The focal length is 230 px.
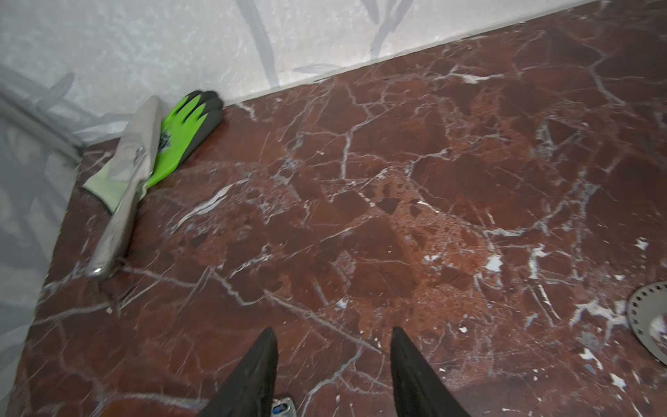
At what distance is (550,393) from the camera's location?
206mm

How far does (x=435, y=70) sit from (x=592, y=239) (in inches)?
12.53

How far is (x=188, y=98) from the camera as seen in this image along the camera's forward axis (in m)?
0.408

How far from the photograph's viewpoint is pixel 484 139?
0.334 metres

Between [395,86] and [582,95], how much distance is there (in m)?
0.275

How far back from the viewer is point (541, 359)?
0.713ft

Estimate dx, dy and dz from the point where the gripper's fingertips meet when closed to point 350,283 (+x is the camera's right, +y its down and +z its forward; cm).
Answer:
(2.1, 2.9, 17.1)

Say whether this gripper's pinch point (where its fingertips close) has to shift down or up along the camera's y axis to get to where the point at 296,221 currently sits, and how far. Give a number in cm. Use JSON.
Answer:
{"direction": "up", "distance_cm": 3.4}

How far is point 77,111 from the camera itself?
0.402 meters

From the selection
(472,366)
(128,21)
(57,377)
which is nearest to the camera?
(472,366)

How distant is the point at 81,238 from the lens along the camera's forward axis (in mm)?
329

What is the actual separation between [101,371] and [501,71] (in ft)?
2.191

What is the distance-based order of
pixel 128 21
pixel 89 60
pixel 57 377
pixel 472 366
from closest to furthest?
pixel 472 366, pixel 57 377, pixel 128 21, pixel 89 60

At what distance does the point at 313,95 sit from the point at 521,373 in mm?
436

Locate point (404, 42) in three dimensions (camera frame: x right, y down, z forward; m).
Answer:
(0.140, -0.303, 0.457)

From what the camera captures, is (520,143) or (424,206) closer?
(424,206)

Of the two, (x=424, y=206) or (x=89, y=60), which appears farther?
(x=89, y=60)

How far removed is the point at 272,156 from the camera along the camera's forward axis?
360mm

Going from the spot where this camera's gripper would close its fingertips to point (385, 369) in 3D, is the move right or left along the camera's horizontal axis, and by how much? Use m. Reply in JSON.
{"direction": "right", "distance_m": 0.052}

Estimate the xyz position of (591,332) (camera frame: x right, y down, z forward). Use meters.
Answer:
(0.248, 0.111, 0.223)

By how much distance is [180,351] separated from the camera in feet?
0.826

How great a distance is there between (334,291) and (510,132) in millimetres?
323

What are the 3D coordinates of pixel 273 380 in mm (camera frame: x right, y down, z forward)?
(-23, 63, 91)

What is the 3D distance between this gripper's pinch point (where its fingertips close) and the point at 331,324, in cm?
16.8

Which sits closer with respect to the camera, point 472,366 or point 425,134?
point 472,366

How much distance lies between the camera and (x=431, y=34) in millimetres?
459

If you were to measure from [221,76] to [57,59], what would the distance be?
21.8 cm
